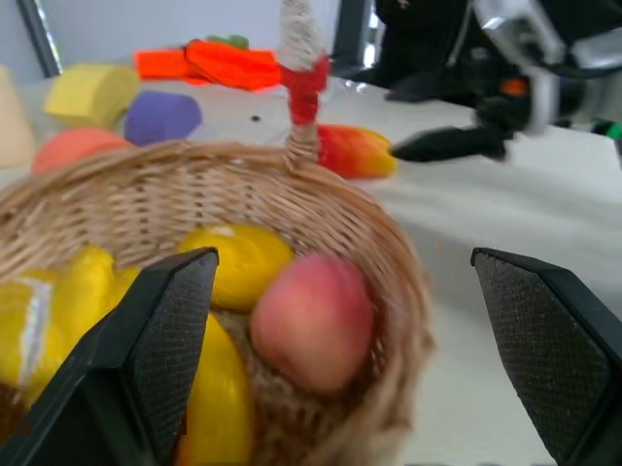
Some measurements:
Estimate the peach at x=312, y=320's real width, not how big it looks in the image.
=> about 59 mm
